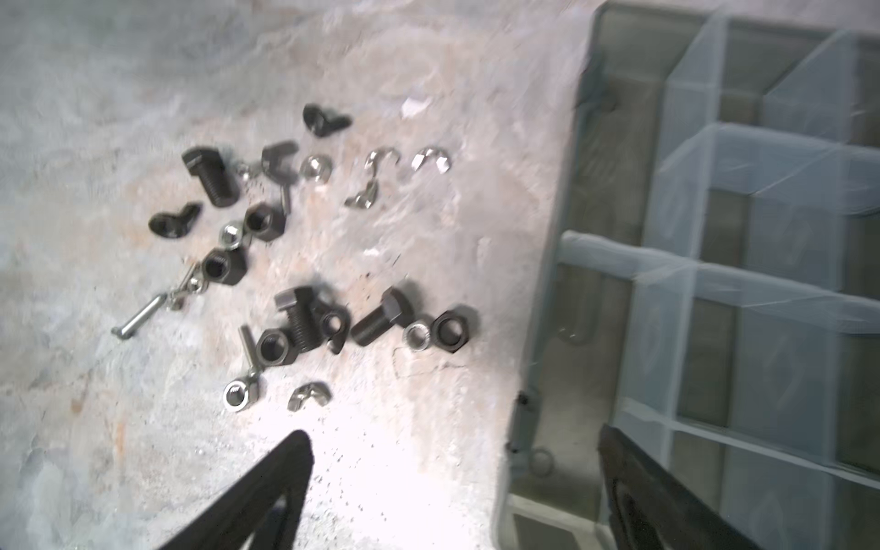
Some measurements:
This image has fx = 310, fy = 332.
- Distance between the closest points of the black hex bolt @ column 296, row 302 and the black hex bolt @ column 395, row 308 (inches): 0.9
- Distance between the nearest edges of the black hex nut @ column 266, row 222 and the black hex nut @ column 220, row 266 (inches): 0.6
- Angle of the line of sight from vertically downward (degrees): 12
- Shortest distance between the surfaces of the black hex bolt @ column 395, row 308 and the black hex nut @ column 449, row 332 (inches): 0.6
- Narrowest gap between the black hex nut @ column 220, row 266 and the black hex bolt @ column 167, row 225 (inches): 1.2
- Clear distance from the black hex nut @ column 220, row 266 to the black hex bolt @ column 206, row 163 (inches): 1.3
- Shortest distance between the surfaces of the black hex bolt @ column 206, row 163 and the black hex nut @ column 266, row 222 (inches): 0.7
